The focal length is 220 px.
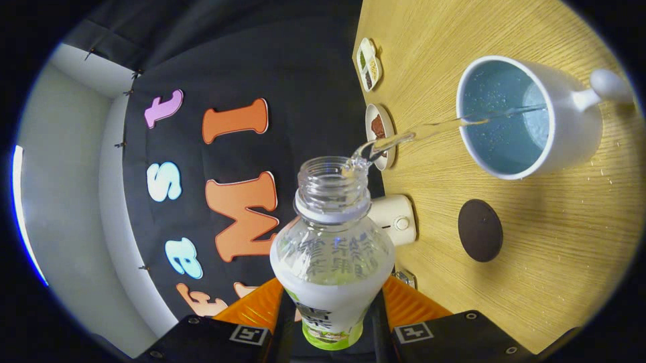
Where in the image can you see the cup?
[521,118]

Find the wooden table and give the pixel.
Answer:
[541,252]

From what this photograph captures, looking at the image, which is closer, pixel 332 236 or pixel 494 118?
pixel 332 236

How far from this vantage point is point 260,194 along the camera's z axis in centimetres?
74.9

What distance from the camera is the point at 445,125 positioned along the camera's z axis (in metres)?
0.280

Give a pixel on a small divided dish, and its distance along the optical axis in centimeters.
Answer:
[368,64], 51.8 centimeters

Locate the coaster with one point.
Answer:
(480, 229)

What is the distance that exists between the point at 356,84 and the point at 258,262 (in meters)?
0.858

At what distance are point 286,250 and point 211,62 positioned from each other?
3.824 feet

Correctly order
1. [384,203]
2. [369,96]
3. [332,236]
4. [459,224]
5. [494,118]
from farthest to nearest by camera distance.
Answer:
[369,96] > [384,203] > [459,224] > [494,118] > [332,236]

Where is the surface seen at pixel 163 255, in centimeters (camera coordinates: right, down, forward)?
(-77.9, 41.0, 79.6)

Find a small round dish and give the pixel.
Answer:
(380,126)

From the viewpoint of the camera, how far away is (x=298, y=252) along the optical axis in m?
0.093

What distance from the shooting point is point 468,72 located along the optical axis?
9.4 cm

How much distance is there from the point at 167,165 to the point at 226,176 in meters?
0.348

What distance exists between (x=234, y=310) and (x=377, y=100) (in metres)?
0.612

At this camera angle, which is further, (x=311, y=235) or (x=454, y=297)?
(x=454, y=297)

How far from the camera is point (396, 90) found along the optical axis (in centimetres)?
42.8

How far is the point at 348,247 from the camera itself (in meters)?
0.091

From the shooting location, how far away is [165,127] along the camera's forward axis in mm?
833

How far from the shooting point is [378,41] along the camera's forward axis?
434mm

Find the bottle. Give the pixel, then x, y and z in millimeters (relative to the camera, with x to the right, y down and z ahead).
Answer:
(332, 252), at (4, 35, 90)

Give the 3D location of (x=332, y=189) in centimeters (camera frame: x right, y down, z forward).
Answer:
(0.3, 0.3, 8.3)
